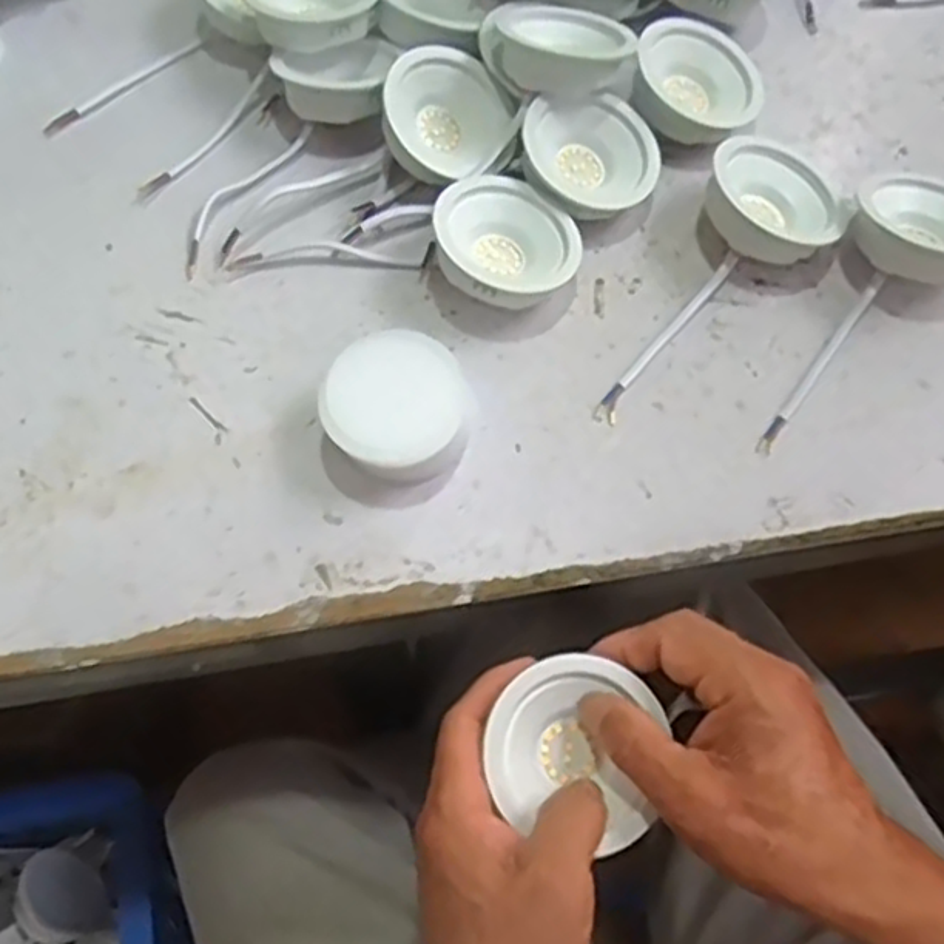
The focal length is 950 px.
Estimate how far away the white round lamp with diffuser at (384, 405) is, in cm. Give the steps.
Edge pixels: (393, 329), (393, 482)
True size ≈ 6.8 cm
Size in pixels = 482 - 329 = 153 px
Depth = focal length * true size / size in pixels = 950 * 6.8 / 153 = 42.2 cm
